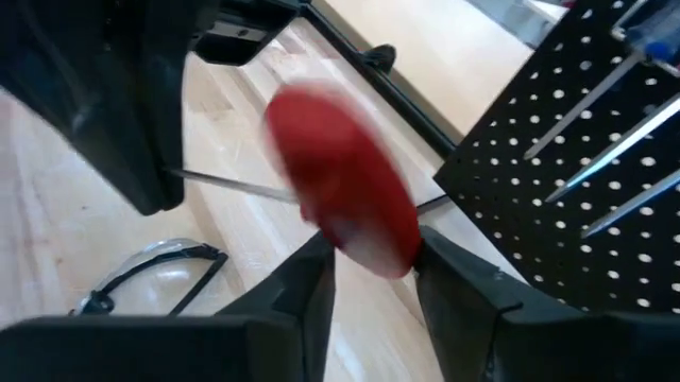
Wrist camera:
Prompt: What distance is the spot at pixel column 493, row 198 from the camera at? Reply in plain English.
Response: The depth is 32.6 centimetres.

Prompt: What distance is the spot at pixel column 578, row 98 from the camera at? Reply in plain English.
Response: The depth is 25.7 centimetres.

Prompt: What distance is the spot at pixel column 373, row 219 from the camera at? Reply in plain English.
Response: The depth is 8.3 centimetres.

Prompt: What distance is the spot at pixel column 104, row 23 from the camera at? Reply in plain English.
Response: The depth is 10.6 centimetres.

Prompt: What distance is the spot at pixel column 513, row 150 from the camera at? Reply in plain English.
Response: The depth is 30.2 centimetres.

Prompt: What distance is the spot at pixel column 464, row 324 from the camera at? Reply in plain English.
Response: The depth is 7.1 centimetres.

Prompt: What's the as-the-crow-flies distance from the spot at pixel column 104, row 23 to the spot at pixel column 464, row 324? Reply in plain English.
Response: That's roughly 13.1 centimetres.

